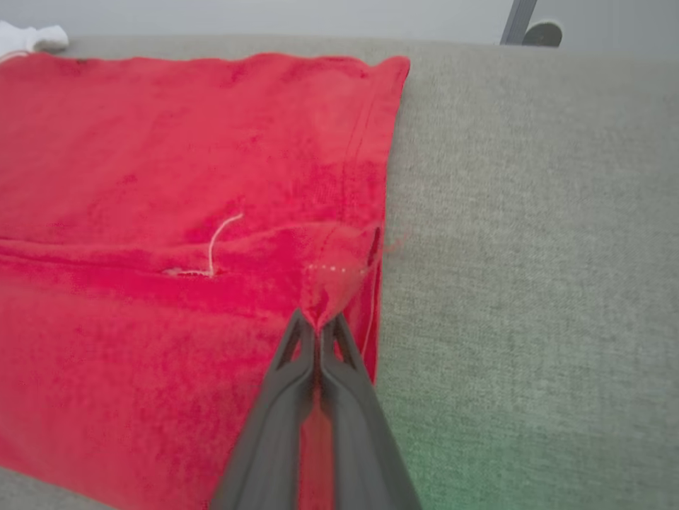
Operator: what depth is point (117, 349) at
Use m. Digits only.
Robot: 0.131
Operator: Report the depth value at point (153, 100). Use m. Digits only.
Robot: 0.202
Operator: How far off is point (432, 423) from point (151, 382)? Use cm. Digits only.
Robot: 10.3
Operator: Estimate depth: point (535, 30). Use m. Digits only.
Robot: 0.407
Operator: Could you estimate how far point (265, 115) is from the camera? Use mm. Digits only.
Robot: 190
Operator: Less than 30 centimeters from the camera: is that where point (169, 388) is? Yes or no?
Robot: Yes.
